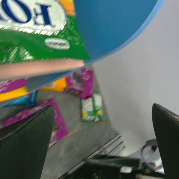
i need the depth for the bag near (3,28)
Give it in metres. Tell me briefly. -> Around 0.12m.
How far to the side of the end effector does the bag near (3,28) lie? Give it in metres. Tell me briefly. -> About 0.07m to the left.
